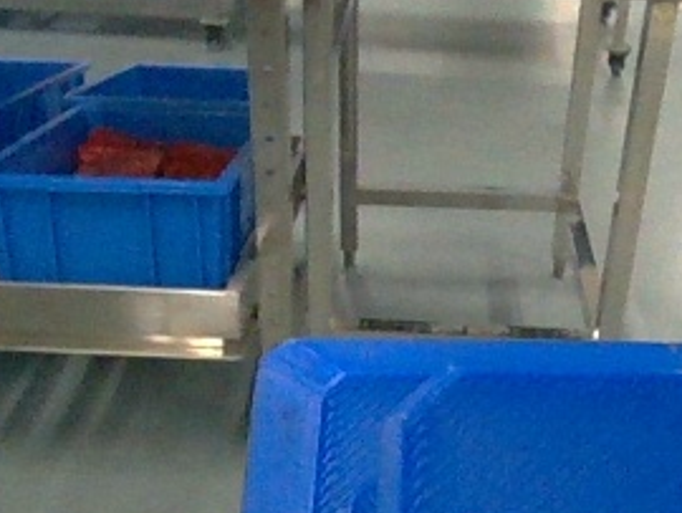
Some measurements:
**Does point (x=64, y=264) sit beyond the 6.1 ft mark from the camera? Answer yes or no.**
No

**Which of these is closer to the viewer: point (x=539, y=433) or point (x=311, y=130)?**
Point (x=539, y=433)

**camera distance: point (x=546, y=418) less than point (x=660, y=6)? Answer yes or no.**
Yes

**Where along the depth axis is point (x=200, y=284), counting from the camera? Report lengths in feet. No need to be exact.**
5 ft

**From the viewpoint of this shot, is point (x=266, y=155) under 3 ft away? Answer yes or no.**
No

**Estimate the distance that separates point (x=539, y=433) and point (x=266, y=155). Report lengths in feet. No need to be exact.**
5 ft

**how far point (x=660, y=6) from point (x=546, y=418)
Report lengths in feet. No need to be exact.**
5 ft

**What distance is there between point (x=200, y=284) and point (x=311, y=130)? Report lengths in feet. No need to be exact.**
1 ft

